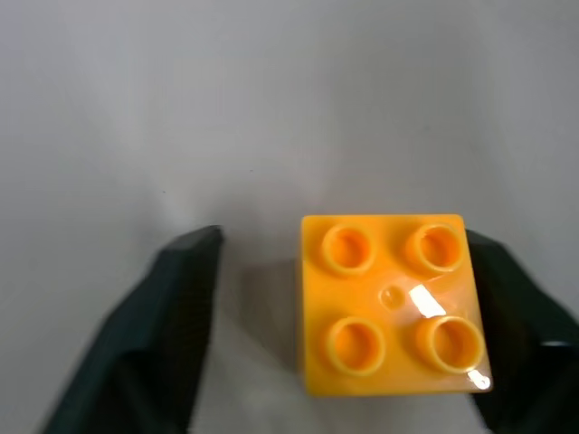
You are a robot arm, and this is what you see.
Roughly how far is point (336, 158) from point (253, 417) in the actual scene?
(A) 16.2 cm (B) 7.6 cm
B
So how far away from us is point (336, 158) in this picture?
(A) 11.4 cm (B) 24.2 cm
A
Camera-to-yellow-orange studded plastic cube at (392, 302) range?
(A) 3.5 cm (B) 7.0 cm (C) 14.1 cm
B
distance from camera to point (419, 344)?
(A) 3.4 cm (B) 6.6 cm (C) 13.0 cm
B
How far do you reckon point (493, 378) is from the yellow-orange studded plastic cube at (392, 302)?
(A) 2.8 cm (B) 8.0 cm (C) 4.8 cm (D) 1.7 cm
A
